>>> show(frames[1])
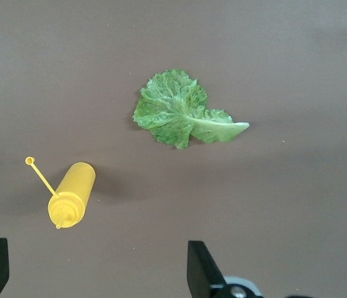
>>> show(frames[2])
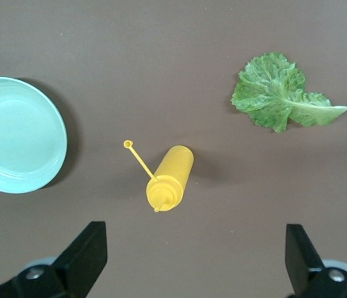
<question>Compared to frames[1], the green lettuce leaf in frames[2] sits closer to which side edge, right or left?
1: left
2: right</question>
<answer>2: right</answer>
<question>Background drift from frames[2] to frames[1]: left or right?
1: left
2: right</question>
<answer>1: left</answer>
